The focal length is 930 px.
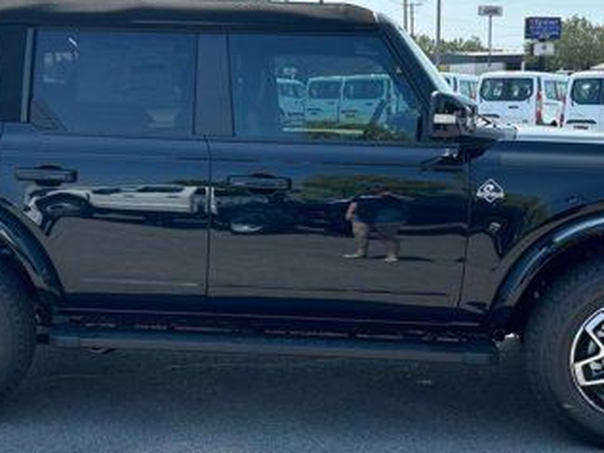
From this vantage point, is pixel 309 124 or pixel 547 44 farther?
pixel 547 44

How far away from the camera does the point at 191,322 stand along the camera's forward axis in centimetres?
442

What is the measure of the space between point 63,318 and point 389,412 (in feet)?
5.47

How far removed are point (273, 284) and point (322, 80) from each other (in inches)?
37.8

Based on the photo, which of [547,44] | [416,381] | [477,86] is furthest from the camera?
[547,44]

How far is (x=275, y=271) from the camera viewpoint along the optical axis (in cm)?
422

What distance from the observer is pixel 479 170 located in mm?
4124

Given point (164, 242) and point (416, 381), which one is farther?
point (416, 381)

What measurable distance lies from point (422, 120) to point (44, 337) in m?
2.05

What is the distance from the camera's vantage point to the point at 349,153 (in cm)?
416

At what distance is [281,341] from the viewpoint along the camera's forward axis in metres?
4.27

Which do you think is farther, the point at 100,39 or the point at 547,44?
the point at 547,44

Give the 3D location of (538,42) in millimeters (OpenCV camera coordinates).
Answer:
(10737, -8360, 42286)

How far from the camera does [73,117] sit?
169 inches

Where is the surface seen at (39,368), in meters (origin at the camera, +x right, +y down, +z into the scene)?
(-1.50, 0.81, 5.29)

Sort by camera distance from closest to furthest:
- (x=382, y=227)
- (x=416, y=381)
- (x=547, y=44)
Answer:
1. (x=382, y=227)
2. (x=416, y=381)
3. (x=547, y=44)

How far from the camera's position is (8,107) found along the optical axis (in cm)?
433

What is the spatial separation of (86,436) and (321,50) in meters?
2.08

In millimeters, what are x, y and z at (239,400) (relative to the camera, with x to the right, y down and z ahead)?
(-325, 900, 4798)

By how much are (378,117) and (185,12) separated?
3.32ft

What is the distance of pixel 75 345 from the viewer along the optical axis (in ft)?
14.2

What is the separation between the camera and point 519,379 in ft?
17.2

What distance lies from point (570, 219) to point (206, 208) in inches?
63.8
